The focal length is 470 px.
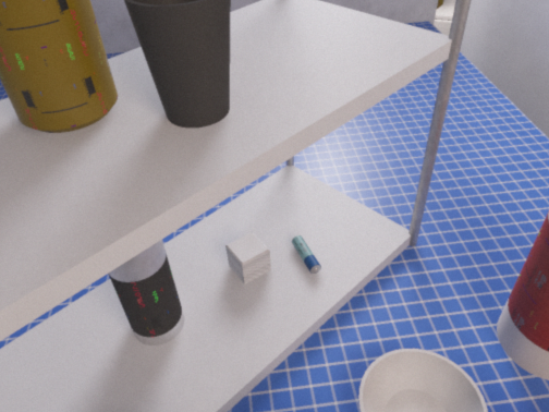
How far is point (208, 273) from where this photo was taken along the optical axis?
53.8 centimetres

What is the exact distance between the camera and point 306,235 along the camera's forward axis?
57.5 cm

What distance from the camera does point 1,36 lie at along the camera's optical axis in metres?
0.276

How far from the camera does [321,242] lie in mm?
566

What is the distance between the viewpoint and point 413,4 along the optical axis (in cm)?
106.7

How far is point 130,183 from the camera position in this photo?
0.921ft

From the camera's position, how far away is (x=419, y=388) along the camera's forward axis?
439 millimetres

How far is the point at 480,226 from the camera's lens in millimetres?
599

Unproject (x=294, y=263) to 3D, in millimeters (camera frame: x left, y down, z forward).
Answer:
(-22, 66, 543)

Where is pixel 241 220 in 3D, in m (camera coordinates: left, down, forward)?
(0.043, 0.019, 0.600)

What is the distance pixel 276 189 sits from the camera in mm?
644
